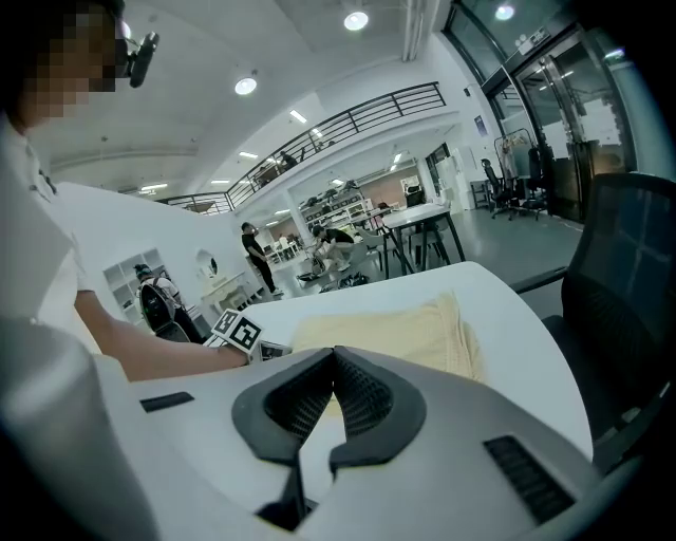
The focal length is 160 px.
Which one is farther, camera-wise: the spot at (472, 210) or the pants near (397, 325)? the spot at (472, 210)
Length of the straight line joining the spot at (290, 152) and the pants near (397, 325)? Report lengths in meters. 6.185 m
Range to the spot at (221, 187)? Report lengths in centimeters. 711.1 cm
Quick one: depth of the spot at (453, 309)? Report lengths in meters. 0.326 m
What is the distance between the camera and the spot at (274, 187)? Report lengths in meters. 4.630 m
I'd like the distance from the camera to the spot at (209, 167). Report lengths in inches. 207.9 in
